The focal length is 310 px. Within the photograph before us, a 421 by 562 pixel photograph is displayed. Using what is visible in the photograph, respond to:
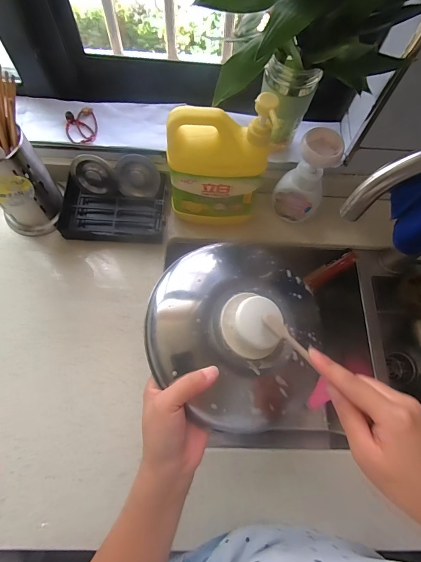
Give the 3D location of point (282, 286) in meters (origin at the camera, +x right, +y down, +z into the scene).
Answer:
(0.083, 0.007, 0.359)

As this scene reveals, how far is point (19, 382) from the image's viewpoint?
489 millimetres

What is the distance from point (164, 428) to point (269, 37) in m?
0.429

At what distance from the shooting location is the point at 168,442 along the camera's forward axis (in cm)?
26.5

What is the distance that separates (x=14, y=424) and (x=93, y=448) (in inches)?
5.06

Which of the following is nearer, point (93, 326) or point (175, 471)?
point (175, 471)

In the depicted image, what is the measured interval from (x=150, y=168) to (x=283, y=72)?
0.262 meters

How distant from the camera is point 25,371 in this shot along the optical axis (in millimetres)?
494

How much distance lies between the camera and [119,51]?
0.654 m

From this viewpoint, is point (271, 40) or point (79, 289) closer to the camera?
point (271, 40)

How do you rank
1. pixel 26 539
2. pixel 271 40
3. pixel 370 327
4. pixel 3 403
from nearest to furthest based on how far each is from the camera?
1. pixel 271 40
2. pixel 26 539
3. pixel 3 403
4. pixel 370 327

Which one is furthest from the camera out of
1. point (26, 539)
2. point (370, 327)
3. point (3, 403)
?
point (370, 327)

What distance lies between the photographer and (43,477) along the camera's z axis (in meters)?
0.444

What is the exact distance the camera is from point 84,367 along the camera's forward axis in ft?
1.639

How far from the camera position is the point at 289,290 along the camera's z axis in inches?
14.25

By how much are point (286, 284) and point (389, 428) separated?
0.573ft

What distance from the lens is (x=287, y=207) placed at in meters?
0.587

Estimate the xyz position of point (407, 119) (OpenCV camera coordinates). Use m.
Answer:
(0.542, -0.445, 0.863)

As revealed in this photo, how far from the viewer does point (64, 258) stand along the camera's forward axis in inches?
22.73

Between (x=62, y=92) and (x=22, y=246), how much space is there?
0.296 metres

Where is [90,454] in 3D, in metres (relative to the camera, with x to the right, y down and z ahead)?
(-0.175, 0.253, 0.458)

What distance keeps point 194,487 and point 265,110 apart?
1.725ft

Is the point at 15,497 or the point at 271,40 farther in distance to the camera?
the point at 15,497
